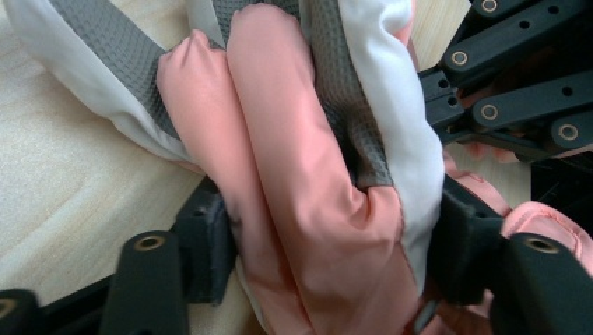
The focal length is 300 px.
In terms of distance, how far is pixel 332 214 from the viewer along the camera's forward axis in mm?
69

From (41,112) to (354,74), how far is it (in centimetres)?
9.1

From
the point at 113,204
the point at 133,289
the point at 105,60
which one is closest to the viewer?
the point at 133,289

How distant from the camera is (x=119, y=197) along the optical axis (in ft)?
0.30

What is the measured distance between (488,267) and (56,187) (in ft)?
0.38

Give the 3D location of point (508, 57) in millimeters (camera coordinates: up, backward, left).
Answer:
(38, -103, -72)

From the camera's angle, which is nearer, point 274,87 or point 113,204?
point 274,87

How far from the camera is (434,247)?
79 millimetres

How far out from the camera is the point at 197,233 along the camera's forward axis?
0.218 feet

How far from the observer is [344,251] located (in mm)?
69

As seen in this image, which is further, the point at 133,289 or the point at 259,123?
the point at 259,123

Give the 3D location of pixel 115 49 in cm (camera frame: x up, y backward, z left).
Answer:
(2.9, -7.5, 4.5)

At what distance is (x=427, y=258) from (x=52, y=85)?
122 millimetres

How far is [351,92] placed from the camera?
0.07 metres

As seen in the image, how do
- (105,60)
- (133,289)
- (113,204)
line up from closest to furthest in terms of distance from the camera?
(133,289)
(105,60)
(113,204)

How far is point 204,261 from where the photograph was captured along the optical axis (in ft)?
0.22

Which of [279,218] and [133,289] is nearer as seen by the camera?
[133,289]

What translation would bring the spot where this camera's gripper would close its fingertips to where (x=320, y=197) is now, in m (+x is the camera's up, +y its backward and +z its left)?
(0.001, 0.045, 0.004)

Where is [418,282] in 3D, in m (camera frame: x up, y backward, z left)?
(-0.028, -0.074, -0.030)

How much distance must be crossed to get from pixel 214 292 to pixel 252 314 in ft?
0.12

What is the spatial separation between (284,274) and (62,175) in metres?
0.07

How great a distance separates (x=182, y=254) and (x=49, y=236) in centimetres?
4.5

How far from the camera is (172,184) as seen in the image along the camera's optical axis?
0.10 metres

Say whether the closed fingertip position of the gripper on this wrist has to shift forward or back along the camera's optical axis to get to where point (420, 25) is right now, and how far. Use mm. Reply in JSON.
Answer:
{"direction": "forward", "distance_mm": 121}

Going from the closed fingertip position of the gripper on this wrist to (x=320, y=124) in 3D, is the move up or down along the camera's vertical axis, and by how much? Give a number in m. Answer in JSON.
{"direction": "up", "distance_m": 0.017}

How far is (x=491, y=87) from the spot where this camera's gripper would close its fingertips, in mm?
74

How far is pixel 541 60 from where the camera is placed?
0.11 metres
